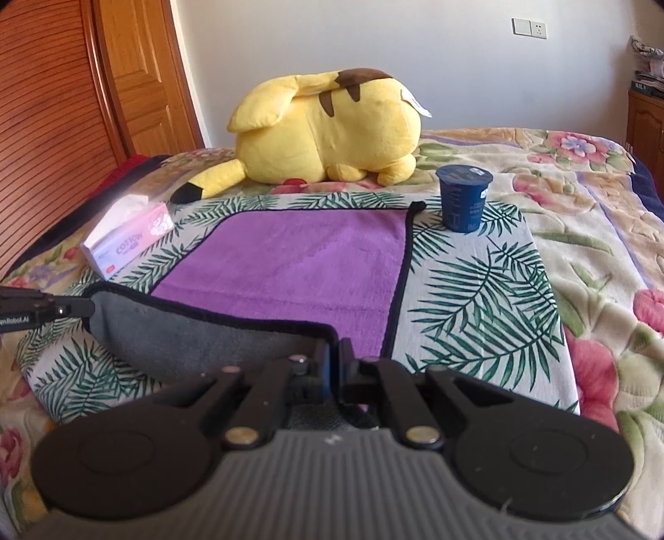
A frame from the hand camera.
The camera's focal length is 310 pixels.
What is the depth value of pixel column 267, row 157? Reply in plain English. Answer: Approximately 56.0 centimeters.
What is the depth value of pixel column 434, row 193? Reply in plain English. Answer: 48.0 centimeters from the camera.
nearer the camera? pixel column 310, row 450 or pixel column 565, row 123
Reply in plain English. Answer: Closer: pixel column 310, row 450
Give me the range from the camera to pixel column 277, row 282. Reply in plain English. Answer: The depth is 31.1 centimeters.
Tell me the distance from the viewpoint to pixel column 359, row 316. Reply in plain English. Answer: Approximately 25.9 centimeters.
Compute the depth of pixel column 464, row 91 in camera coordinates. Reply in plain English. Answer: That's 119.4 centimeters.
